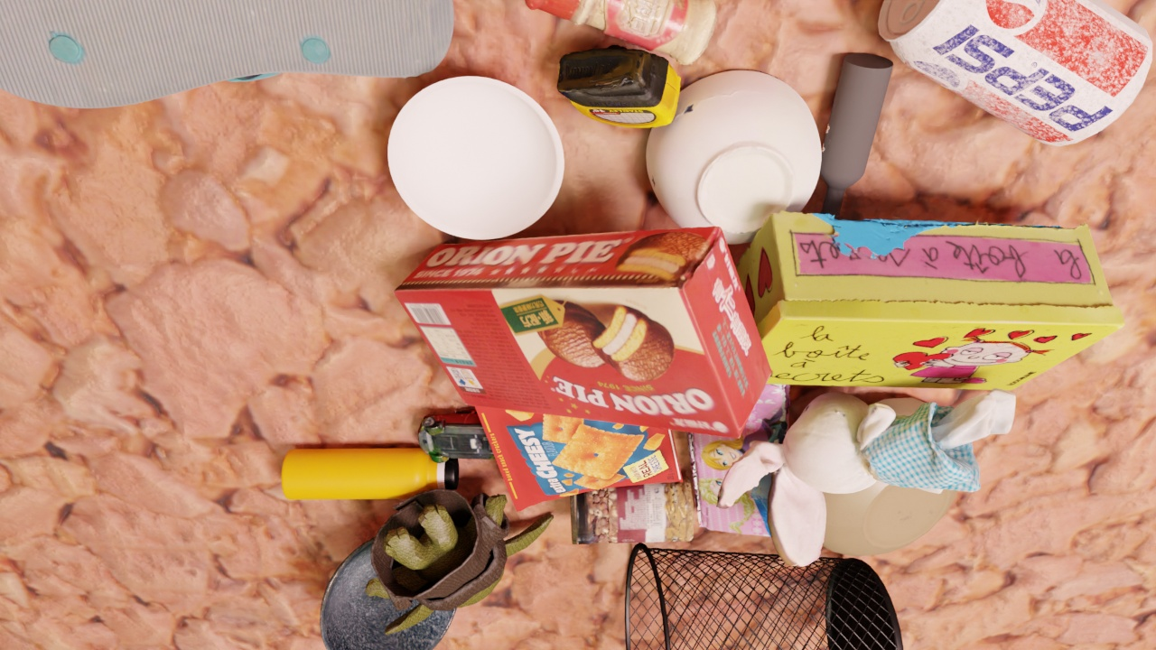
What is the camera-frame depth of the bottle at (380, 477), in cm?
71.0
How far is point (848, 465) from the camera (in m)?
0.542
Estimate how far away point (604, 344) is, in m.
0.511
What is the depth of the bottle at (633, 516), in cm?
72.9
